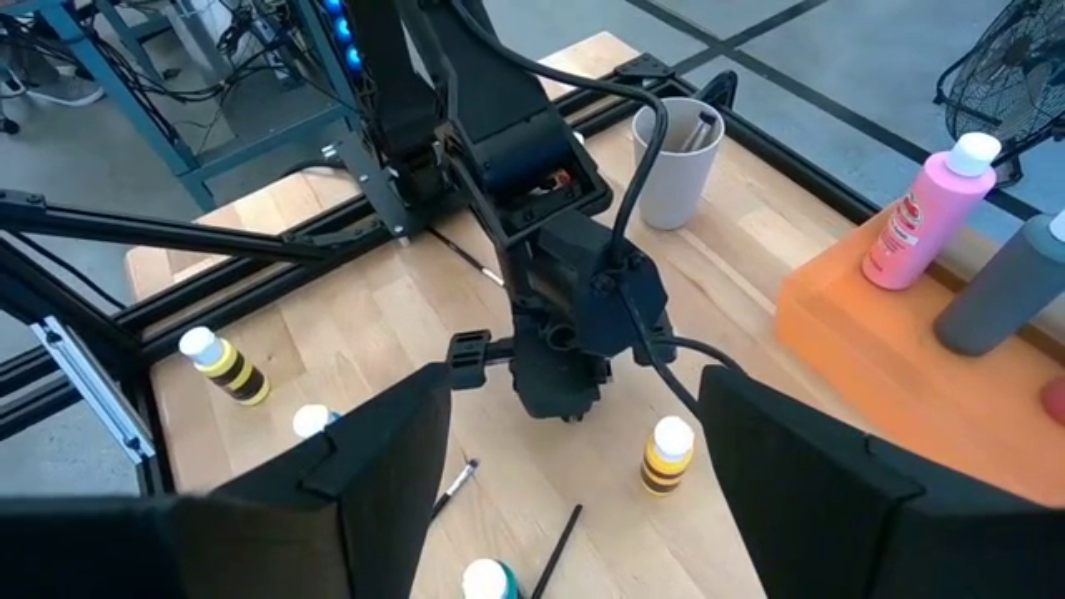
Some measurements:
which one is more distant the cup near (671, 197) or the grey white-capped bottle near (1019, 282)
Tell me briefly.
Answer:
Looks like the cup.
dist the cup near (671, 197) to the pink bottle near (956, 177)? Roughly is fine. Tell me briefly.
Answer:
Around 0.23 metres, point to point.
How wide should I open the fingers to get around the pink bottle near (956, 177)? Roughly is fine. Tell me briefly.
Answer:
Looks like 0.05 metres.
Can u tell how long the pink bottle near (956, 177) is
Roughly is fine. Tell me briefly.
Answer:
Approximately 0.16 metres.
